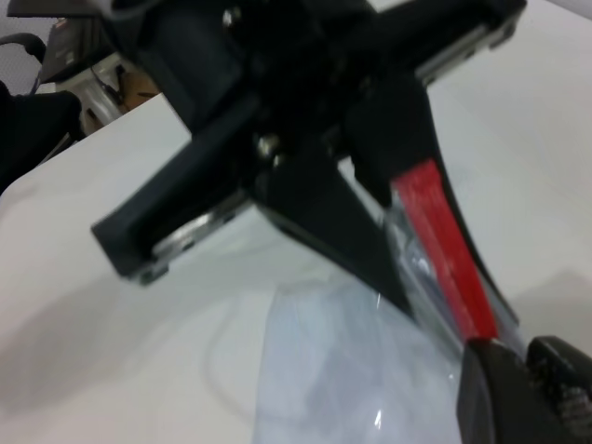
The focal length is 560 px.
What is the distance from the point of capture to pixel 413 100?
16.1 centimetres

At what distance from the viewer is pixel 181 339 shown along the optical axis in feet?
1.258

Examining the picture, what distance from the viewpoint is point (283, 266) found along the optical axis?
0.385 m

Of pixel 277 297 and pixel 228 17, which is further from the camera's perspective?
pixel 277 297

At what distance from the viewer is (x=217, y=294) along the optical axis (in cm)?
39.6

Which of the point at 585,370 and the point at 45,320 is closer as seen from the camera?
the point at 585,370

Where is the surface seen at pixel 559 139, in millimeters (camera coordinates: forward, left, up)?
(357, -164, 51)

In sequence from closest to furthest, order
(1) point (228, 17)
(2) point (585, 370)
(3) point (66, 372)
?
(2) point (585, 370) → (1) point (228, 17) → (3) point (66, 372)

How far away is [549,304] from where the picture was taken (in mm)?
291

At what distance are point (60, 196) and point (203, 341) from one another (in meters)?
0.298

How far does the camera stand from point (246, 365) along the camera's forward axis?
34.7 cm

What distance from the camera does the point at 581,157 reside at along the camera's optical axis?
0.341m

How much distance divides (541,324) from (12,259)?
47.1 centimetres

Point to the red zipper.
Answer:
(444, 240)

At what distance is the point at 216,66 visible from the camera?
158 millimetres

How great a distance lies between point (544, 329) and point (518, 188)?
0.320 ft

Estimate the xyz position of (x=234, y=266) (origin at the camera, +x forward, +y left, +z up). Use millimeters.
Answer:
(407, 45, -32)

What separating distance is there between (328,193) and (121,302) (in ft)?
1.044
